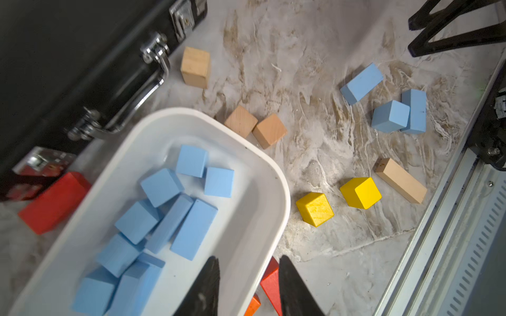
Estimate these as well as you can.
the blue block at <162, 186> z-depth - 19 cm
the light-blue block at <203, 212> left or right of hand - left
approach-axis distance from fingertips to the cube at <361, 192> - 12 cm
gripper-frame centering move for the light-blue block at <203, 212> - left: 5 cm and down: 5 cm
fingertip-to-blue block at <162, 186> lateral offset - left: 9 cm
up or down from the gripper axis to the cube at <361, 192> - down
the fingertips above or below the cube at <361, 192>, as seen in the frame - below
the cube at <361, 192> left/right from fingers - right: 14 cm
